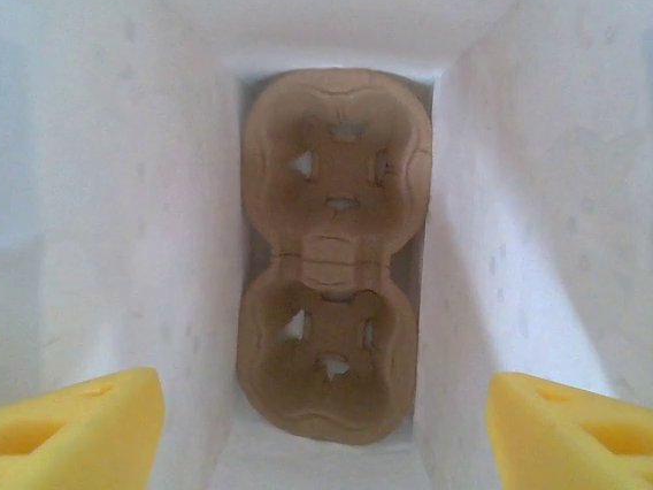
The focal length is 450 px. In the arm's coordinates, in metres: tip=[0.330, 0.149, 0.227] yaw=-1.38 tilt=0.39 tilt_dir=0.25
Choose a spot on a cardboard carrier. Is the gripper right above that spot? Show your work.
Cardboard carrier: at (331, 260)
Going straight down, the gripper lands at: (334, 269)
Gap right in the picture ≈ -0.002 m
Gap up in the picture ≈ 0.005 m
Picture right, in the arm's axes = (cos(yaw), sin(yaw)) = (cos(-1.38), sin(-1.38)) = (0.190, -0.982)
Picture up, in the arm's axes = (-sin(yaw), cos(yaw)) = (0.982, 0.190)
Move = gap right × picture right + gap up × picture up = -0.002 × (0.190, -0.982) + 0.005 × (0.982, 0.190) = (0.005, 0.003) m
Target = tip + move = (0.330, 0.149) + (0.005, 0.003) = (0.335, 0.152) m
Distance to move = √(0.005² + 0.003²) = 0.006 m
Lined up (within 0.02 m)? 0.006 < 0.02, so yes
